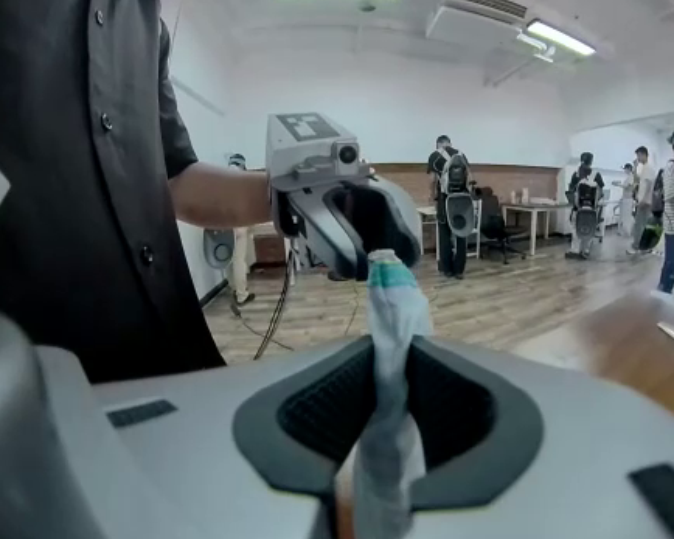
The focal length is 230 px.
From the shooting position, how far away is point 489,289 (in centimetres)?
204.1

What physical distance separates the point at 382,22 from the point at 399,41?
0.419 metres

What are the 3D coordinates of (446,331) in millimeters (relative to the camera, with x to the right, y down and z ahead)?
(788, 491, 1625)

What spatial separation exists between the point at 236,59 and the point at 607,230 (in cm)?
715.4

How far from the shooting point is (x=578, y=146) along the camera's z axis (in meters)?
2.353

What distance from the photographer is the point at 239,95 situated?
2.553 m

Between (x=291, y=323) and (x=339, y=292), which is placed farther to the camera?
(x=339, y=292)

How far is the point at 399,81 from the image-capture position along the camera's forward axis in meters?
2.447

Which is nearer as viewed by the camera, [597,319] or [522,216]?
[597,319]

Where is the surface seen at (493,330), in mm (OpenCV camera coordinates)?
(1122, 504, 1504)

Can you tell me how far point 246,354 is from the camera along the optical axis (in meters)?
1.702

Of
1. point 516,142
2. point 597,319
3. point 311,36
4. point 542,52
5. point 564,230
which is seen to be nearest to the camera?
point 597,319

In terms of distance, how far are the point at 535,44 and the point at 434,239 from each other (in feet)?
9.705

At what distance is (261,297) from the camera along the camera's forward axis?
2.583 metres

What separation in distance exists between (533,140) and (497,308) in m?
3.136

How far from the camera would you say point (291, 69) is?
2433mm

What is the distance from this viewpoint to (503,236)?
2589mm

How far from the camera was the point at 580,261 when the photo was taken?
2.068 m

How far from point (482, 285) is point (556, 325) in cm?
92.1

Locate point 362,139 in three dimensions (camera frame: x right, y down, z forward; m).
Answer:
(0.290, -1.728, 2.781)

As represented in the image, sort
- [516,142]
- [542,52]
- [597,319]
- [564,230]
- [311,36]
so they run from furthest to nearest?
1. [564,230]
2. [516,142]
3. [311,36]
4. [542,52]
5. [597,319]

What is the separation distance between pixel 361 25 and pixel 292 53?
41.58 inches

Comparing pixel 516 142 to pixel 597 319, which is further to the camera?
pixel 516 142
